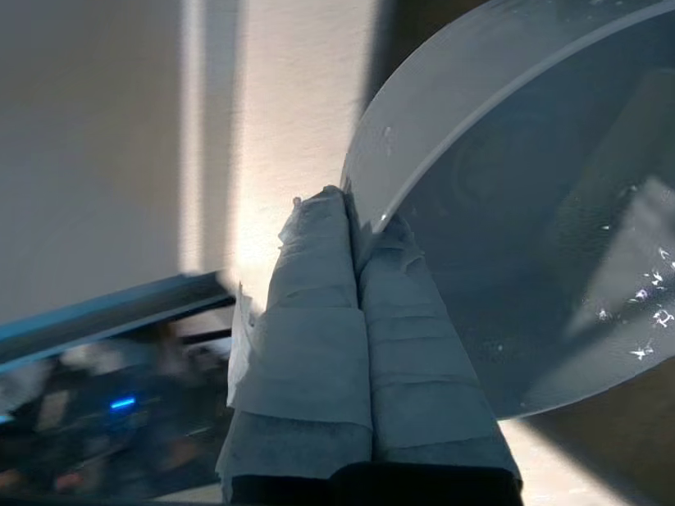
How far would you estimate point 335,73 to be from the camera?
1.226 ft

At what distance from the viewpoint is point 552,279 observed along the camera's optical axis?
201 millimetres

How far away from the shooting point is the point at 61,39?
38.4 cm

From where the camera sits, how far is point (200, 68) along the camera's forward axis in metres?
0.45

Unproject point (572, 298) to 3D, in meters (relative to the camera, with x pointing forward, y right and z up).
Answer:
(0.199, 0.084, -0.017)

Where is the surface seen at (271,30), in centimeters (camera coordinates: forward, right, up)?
(39.0, -5.0, 16.6)

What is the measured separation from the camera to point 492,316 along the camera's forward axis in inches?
7.83

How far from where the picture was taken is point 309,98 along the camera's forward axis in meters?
0.40

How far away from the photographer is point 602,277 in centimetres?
19.5

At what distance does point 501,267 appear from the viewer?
0.661ft

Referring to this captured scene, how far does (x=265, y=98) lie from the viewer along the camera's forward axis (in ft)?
1.38
